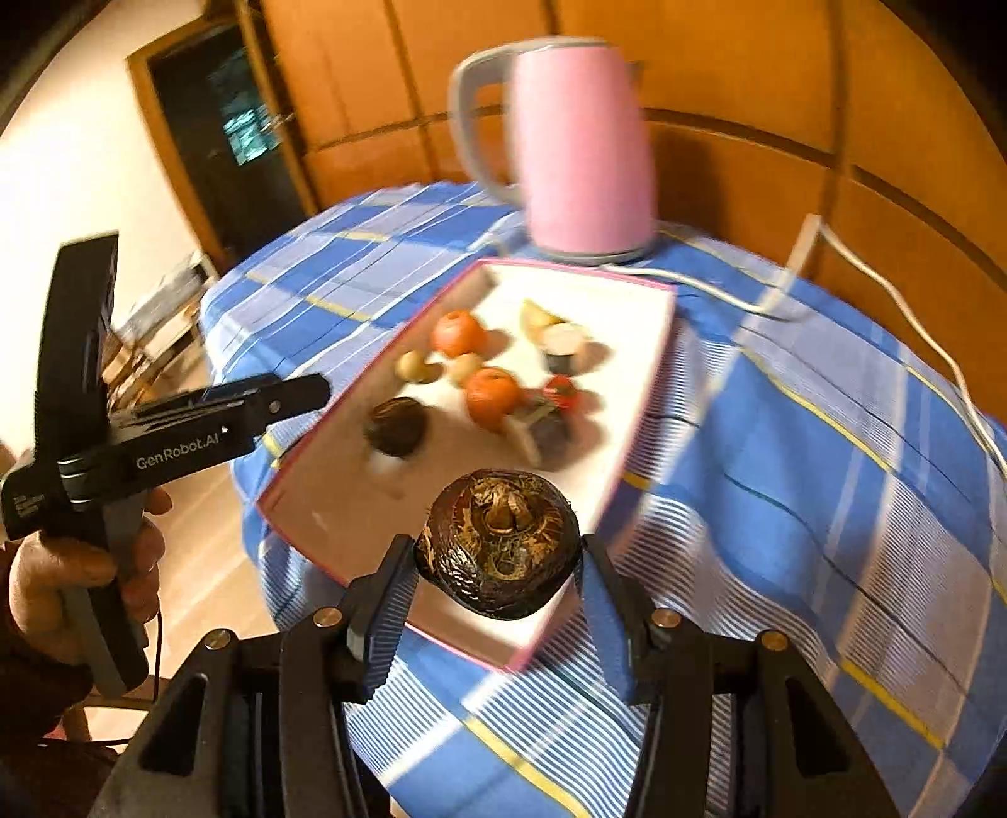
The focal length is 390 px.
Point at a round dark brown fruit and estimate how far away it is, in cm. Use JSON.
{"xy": [498, 543], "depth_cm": 10.0}
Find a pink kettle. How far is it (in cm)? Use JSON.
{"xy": [578, 151], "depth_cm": 27.3}
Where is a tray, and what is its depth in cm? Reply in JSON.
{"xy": [337, 501], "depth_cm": 23.7}
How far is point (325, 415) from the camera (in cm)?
24.9
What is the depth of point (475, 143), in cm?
30.6
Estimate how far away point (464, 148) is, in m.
0.308
